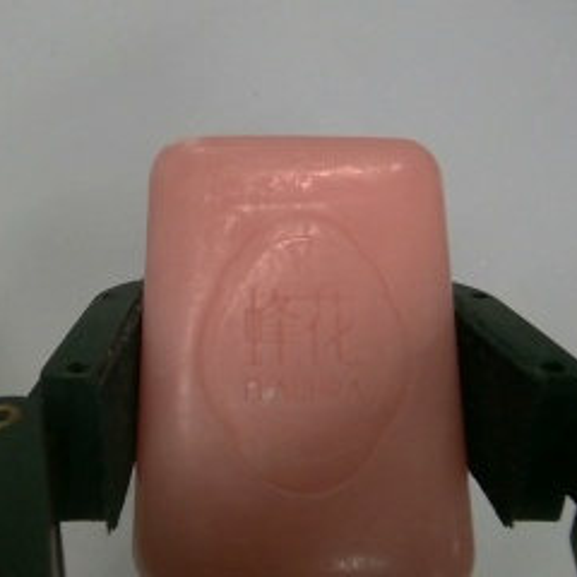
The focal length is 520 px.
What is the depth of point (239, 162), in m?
0.08
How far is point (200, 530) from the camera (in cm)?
7.0
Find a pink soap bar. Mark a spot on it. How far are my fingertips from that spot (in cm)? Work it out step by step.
Where the fingertips would meet: pixel (277, 323), depth ≈ 11.4 cm
Pink soap bar: pixel (301, 462), depth ≈ 7.1 cm
Ahead = object depth − fingertip depth = 7.1 − 11.4 = -4.3 cm
Right of the fingertips ≈ 0.0 cm
Down from the fingertips ≈ 1.6 cm
Distance = √(ahead² + right² + down²) = √((-4.3)² + 0.0² + 1.6²) = 4.6 cm
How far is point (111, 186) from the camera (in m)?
0.18
